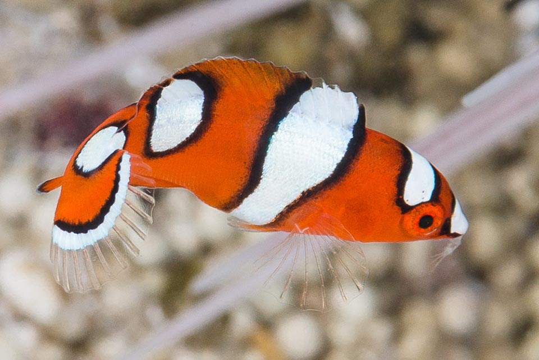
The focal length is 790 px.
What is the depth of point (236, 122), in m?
0.065
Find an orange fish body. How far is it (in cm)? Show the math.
Location: (243, 166)
Opposite edges: (41, 186), (432, 166)
Size in the image = √((432 − 41)² + (186 − 166)²) = 392 px
True size ≈ 3.3 cm
Distance from the camera = focal length × true size / size in the image = 790 × 3.3 / 392 = 6.7 cm
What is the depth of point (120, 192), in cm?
6.4
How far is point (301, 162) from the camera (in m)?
0.067
